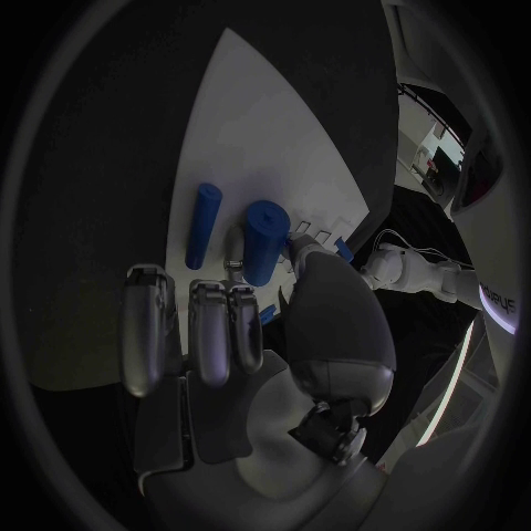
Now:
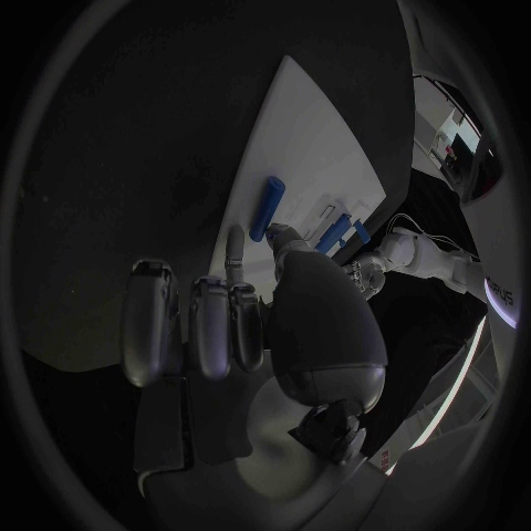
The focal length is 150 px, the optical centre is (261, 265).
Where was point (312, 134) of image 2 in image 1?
[276, 134]
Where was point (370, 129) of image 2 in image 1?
[349, 135]
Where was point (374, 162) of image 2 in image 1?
[355, 173]
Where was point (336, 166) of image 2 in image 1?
[311, 176]
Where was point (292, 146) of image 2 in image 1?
[249, 149]
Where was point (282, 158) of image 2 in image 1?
[237, 164]
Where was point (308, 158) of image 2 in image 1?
[272, 165]
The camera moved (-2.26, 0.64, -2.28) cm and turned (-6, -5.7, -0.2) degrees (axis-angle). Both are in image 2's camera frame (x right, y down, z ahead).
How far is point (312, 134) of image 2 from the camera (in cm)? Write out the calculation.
Same point in image 1: (276, 134)
Lens distortion: too large to triangulate
Depth by eye ≈ 9.6 cm
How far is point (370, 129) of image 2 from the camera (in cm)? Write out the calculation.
Same point in image 1: (349, 135)
Lens distortion: too large to triangulate
Depth by eye ≈ 11.5 cm
